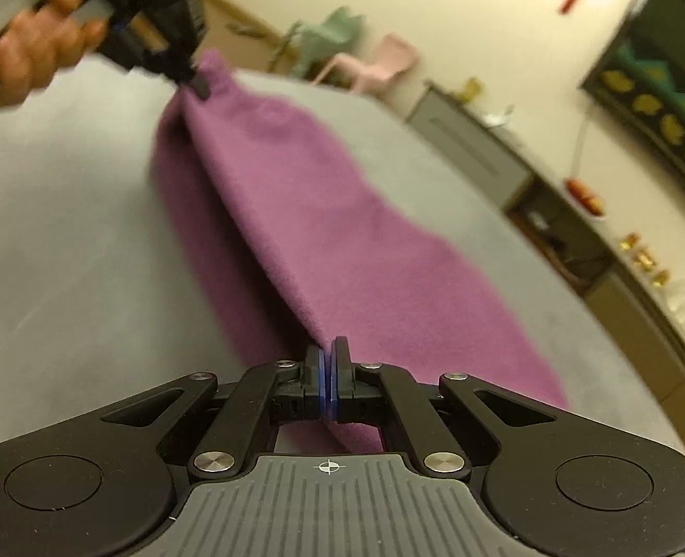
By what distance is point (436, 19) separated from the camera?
1659 mm

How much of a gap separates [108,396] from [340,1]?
255.0 centimetres

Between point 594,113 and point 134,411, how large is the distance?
1.853 m

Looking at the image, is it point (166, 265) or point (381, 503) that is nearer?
point (381, 503)

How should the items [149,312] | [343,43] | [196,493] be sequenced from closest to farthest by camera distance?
[196,493], [149,312], [343,43]

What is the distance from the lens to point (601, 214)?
4.398 ft

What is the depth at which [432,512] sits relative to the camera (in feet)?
0.158

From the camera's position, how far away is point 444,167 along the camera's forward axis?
0.622 metres

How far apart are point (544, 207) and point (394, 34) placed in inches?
48.89

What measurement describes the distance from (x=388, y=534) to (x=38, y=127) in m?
0.375

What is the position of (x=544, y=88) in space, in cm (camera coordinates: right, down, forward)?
(92.9, -85.4, 143.8)

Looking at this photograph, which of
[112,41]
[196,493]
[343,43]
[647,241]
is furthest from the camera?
[343,43]

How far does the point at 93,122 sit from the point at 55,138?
0.046m

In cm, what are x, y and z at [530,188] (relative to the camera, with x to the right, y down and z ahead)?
(79.3, -37.0, 146.2)

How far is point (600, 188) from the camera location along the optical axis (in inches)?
55.20

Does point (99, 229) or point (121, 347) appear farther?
point (99, 229)

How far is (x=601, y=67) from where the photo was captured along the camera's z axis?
1.155 meters

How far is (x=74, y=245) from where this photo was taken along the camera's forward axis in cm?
20.0

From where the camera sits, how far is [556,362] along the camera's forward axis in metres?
0.381

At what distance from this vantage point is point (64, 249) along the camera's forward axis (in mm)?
194

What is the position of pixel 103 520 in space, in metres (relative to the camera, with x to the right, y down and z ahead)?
(-0.035, 0.036, 0.041)

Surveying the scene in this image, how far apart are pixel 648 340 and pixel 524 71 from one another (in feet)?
4.203

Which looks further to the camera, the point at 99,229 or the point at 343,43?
the point at 343,43
